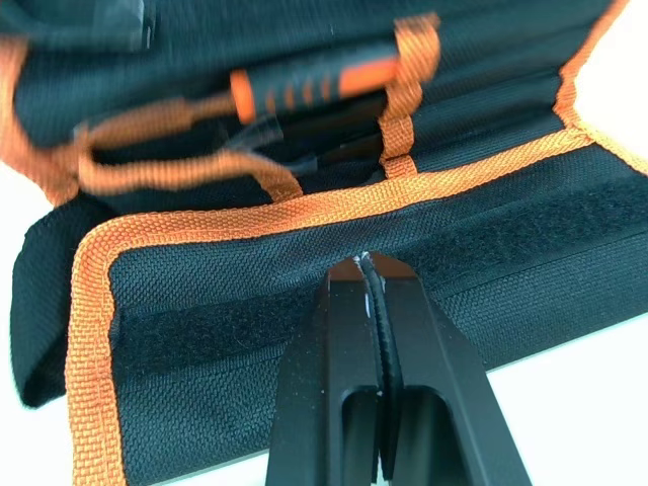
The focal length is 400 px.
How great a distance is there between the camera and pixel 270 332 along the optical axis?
10.0 cm

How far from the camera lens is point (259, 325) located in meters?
0.101

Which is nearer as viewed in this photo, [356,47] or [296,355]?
[296,355]

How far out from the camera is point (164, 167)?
105 mm

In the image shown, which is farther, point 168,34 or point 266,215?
point 266,215

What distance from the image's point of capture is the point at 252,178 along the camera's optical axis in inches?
4.51

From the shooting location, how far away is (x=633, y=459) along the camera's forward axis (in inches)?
3.58

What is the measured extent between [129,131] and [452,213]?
9.1 cm

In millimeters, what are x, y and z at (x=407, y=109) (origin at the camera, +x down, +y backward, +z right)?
(-38, -116, 25)

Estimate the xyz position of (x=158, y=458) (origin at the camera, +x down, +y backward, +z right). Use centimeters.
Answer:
(4.8, -8.6, -3.6)

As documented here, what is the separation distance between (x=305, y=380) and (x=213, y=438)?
4.2 centimetres

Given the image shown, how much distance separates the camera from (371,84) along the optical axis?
0.097 m

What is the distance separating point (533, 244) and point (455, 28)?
0.203ft

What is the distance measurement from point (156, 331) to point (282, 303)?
3.2 cm

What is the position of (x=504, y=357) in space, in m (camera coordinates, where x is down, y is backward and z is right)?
(0.030, -0.100, 0.046)

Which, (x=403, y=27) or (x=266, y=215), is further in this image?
(x=266, y=215)

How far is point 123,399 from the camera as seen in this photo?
0.298 feet

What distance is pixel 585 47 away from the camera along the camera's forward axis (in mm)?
118

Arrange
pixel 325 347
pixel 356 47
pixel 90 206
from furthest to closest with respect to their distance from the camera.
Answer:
pixel 90 206, pixel 356 47, pixel 325 347

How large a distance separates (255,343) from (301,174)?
53 millimetres

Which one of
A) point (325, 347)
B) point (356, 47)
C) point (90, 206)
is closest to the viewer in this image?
point (325, 347)

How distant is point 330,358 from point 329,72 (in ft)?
0.209

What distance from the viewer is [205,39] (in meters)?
0.080
